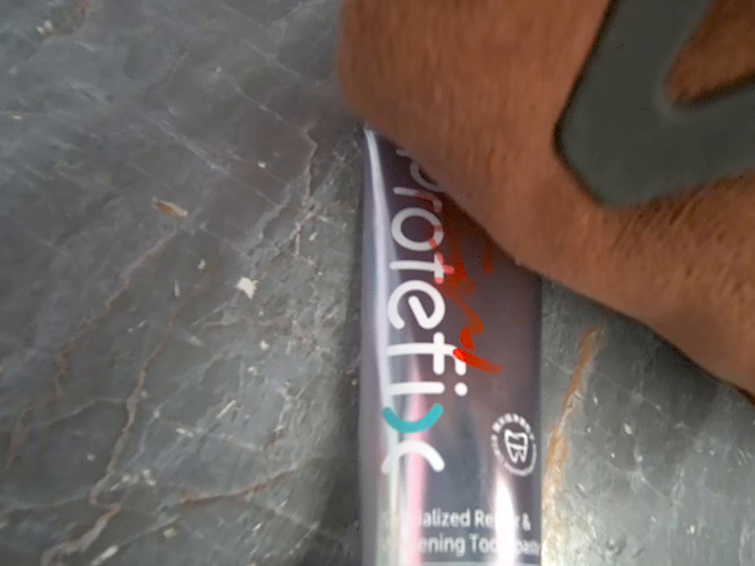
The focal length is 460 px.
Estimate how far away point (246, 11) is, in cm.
12.9
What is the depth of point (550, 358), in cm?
12.8
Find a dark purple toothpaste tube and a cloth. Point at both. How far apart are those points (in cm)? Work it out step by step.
Dark purple toothpaste tube: at (449, 414), depth ≈ 8.7 cm
Cloth: at (709, 306), depth ≈ 7.8 cm
Difference in the image plane ≈ 4.8 cm
Depth difference = 8.7 − 7.8 = 0.9 cm
Total distance = √(difference in the image plane² + depth difference²) = √(4.8² + 0.9²) = 4.9 cm
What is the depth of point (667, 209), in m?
0.072
